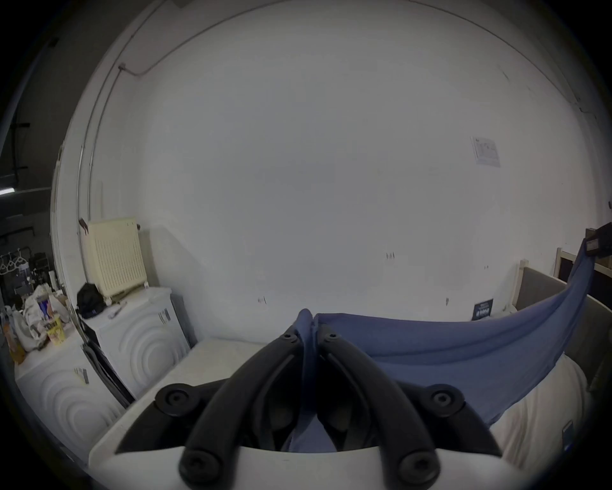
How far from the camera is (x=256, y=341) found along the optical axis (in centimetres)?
96.4

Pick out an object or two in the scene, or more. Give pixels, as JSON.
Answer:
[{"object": "shirt stand white appliances", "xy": [139, 335]}]

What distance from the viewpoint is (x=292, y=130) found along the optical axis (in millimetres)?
750

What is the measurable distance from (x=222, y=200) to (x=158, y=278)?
2.847 ft

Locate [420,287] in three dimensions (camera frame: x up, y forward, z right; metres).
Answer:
(-0.205, 0.761, 0.556)

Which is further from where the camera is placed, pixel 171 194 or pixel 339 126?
pixel 171 194

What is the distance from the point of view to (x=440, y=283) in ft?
2.420

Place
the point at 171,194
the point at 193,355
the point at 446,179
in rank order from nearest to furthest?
1. the point at 446,179
2. the point at 193,355
3. the point at 171,194

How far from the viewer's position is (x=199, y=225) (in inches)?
36.16

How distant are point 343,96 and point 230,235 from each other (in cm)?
90.7

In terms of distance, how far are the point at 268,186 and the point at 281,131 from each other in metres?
0.282

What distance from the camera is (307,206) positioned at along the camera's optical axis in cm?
79.7

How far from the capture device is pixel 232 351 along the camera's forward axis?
0.818m

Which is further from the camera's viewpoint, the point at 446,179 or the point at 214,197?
the point at 214,197

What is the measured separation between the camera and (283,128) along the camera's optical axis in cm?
75.4

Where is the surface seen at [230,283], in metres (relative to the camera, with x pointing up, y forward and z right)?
(-0.211, 0.937, -0.418)

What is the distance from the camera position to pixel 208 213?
0.895 m

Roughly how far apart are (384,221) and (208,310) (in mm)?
1125
